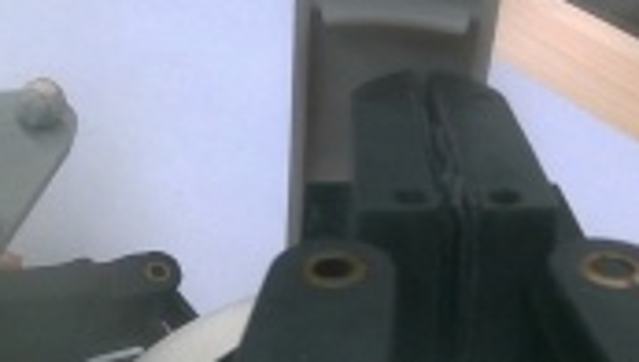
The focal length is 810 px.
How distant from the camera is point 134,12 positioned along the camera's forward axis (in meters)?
0.373

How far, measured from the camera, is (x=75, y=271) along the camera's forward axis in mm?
150

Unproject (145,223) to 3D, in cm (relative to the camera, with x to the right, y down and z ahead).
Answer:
(-6.0, 1.4, 28.3)

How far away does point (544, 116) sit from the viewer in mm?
335

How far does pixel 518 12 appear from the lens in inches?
16.82

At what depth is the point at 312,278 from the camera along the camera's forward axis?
0.231ft

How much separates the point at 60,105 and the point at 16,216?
0.053ft

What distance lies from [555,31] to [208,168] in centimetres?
21.6

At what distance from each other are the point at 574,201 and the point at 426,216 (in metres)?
0.234

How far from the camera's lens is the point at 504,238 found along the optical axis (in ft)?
0.259

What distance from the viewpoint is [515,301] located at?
8.1cm

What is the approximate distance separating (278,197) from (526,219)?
0.719 ft

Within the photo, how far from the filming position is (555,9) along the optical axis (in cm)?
43.4

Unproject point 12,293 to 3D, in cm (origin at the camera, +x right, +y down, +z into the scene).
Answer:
(-5.2, 1.9, 14.1)

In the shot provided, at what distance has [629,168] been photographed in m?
0.313

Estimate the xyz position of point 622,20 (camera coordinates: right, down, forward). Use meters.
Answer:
(0.628, -0.332, 1.612)
